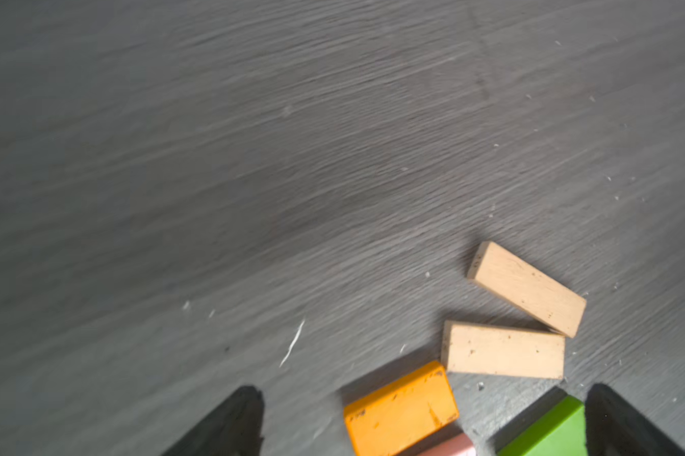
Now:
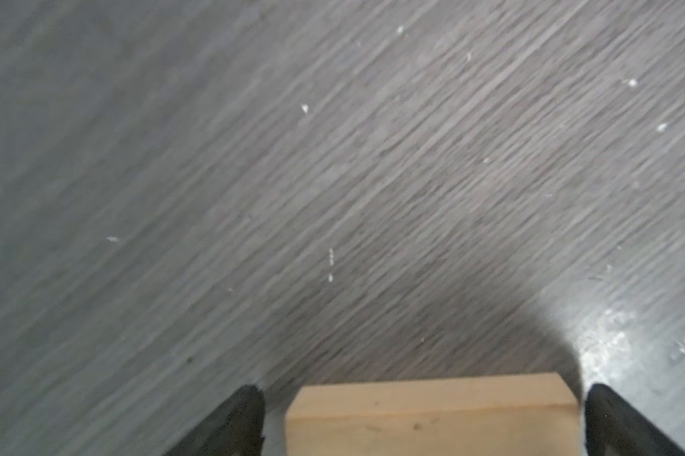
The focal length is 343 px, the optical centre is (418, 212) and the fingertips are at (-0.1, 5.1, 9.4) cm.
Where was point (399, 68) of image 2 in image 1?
[533, 143]
